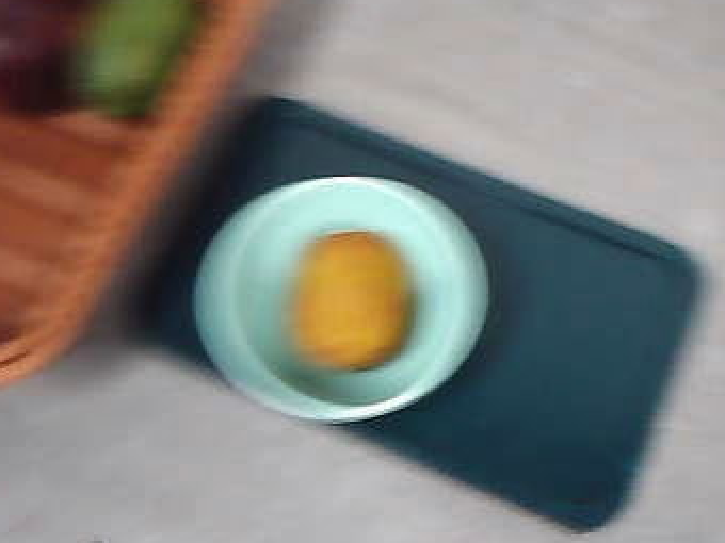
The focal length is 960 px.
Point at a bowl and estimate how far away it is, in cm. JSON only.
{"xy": [250, 265], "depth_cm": 46.0}
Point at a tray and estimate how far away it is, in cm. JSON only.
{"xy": [544, 418], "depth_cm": 47.7}
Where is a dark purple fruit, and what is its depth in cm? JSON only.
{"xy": [9, 45], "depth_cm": 47.0}
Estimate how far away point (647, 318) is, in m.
0.50
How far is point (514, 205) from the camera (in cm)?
51.7
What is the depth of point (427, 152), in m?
0.53
